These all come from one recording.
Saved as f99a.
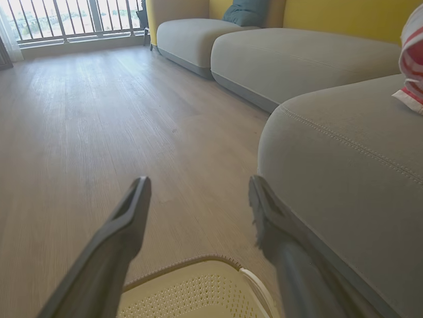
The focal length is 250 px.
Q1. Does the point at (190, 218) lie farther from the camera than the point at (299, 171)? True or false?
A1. true

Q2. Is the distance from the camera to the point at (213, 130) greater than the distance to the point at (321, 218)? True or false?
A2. true

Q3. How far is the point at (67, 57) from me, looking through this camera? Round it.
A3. 3.0 m

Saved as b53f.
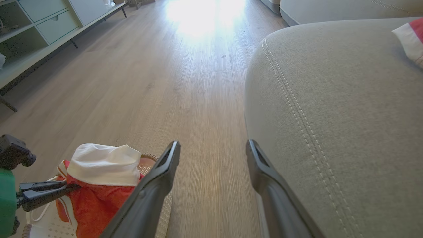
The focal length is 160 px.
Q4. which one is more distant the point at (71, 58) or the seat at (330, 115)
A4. the point at (71, 58)

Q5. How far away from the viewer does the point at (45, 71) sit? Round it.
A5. 1.4 m

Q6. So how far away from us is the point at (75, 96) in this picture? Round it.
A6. 1.0 m

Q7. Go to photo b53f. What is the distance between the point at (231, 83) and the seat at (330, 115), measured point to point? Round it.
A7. 0.7 m

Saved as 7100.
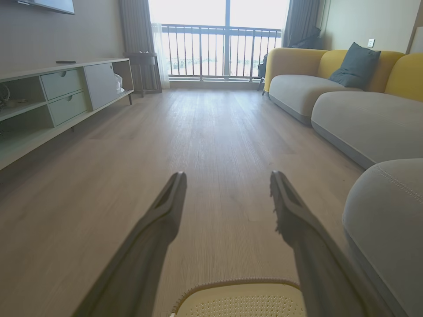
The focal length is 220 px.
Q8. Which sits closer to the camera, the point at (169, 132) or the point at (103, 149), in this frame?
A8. the point at (103, 149)

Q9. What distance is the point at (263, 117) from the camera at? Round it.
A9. 2.2 m

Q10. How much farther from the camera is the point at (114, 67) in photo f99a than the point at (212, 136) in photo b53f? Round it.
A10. 1.9 m

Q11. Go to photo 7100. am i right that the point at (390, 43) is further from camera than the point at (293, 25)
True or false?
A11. false

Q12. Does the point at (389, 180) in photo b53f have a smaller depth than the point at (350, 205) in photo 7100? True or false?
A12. true

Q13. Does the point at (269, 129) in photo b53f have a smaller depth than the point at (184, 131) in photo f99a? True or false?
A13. true

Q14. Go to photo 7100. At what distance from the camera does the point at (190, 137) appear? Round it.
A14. 1.7 m

